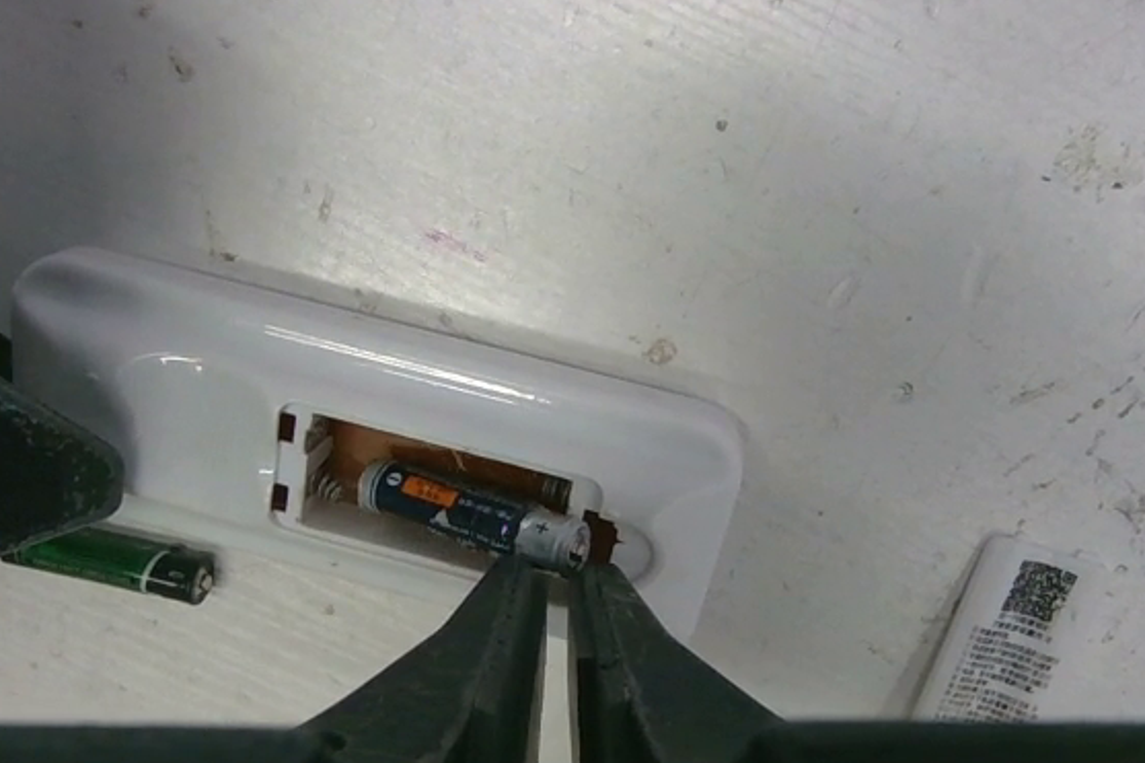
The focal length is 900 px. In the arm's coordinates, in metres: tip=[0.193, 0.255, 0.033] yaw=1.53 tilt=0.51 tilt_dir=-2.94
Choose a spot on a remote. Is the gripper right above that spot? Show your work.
Remote: at (325, 375)
Spot straight below the gripper: (554, 569)
Error right in the image ≈ -0.039 m
Error up in the image ≈ 0.030 m
Image right, in the arm's axes = (cos(yaw), sin(yaw)) = (cos(1.53), sin(1.53)) = (0.041, 0.999)
Image up, in the arm's axes = (-sin(yaw), cos(yaw)) = (-0.999, 0.041)
Move = error right * image right + error up * image up = -0.039 * (0.041, 0.999) + 0.030 * (-0.999, 0.041) = (-0.032, -0.038) m
New position = tip + move = (0.193, 0.255) + (-0.032, -0.038) = (0.161, 0.217) m
Distance to move = sqrt((-0.032)^2 + (-0.038)^2) = 0.050 m
Lined up (within 0.02 m)? 0.050 >= 0.02, so no
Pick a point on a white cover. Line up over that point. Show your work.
White cover: at (1020, 628)
Spot straight below the gripper: (554, 569)
Error right in the image ≈ 0.086 m
Error up in the image ≈ -0.020 m
Image right, in the arm's axes = (cos(yaw), sin(yaw)) = (cos(1.53), sin(1.53)) = (0.041, 0.999)
Image up, in the arm's axes = (-sin(yaw), cos(yaw)) = (-0.999, 0.041)
Move = error right * image right + error up * image up = 0.086 * (0.041, 0.999) + (-0.020) * (-0.999, 0.041) = (0.024, 0.085) m
New position = tip + move = (0.193, 0.255) + (0.024, 0.085) = (0.217, 0.340) m
Distance to move = sqrt(0.024^2 + 0.085^2) = 0.088 m
Lined up to begin with (within 0.02 m)? 0.088 >= 0.02, so no
